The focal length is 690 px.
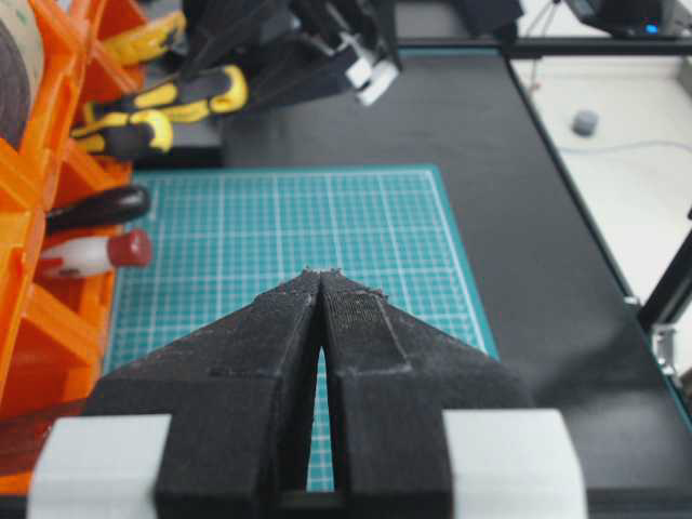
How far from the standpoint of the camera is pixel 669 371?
50.1cm

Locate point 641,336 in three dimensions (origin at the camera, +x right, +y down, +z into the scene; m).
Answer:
(0.235, 0.062, 0.523)

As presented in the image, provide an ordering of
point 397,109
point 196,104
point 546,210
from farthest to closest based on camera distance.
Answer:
1. point 397,109
2. point 546,210
3. point 196,104

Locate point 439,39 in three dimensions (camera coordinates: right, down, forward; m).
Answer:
(0.123, -0.249, 0.794)

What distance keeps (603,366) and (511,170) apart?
0.741ft

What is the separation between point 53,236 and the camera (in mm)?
358

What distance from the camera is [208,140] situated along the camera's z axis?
2.055 ft

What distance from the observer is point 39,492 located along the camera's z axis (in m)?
0.062

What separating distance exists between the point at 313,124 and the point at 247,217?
150 millimetres

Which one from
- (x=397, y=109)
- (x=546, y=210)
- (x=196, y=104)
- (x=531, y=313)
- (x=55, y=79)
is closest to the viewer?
(x=55, y=79)

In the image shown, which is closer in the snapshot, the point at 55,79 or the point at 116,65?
the point at 55,79

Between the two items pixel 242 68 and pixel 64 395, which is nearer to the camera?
pixel 64 395

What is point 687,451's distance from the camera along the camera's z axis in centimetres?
45.7

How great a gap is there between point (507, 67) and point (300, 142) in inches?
11.14

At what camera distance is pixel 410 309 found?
0.525 metres

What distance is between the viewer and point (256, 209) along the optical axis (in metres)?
0.592

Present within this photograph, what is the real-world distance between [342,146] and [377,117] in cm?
6.4

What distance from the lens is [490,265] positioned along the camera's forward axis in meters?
0.566

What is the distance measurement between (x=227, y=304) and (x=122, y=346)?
81mm

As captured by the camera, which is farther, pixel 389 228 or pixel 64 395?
pixel 389 228

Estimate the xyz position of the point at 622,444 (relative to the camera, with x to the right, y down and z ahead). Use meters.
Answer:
(0.193, 0.127, 0.457)

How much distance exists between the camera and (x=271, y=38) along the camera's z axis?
0.744 m

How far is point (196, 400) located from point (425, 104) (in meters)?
0.683
